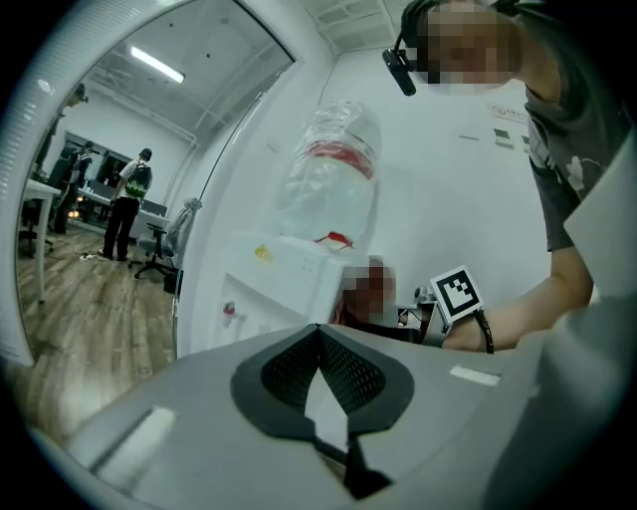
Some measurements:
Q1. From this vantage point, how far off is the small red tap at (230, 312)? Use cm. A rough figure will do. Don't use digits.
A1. Twenty-seven centimetres

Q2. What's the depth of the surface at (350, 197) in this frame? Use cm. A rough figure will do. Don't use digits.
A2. Thirty-two centimetres

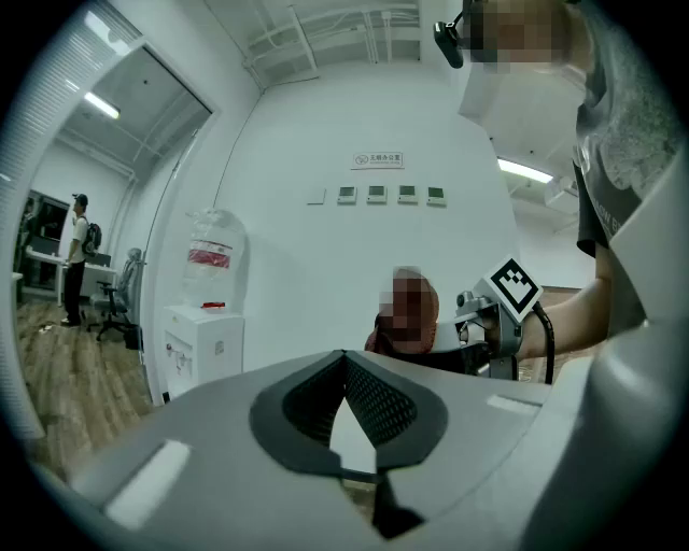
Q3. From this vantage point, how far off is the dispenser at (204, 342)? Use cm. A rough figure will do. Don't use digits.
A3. Forty-seven centimetres

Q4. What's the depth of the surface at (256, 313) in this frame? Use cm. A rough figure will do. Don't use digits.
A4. Seventy-two centimetres

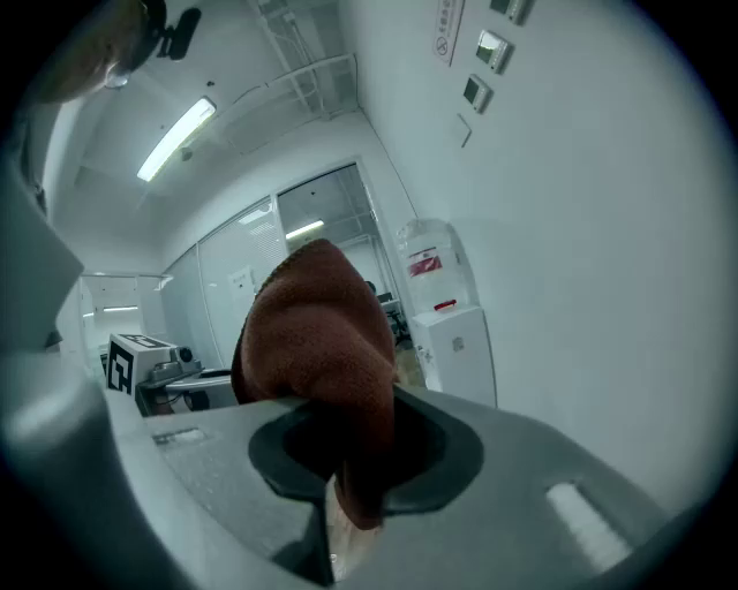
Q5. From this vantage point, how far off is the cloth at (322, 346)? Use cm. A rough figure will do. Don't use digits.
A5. Eight centimetres

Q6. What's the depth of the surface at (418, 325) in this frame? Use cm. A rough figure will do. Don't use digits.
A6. Eighty-three centimetres

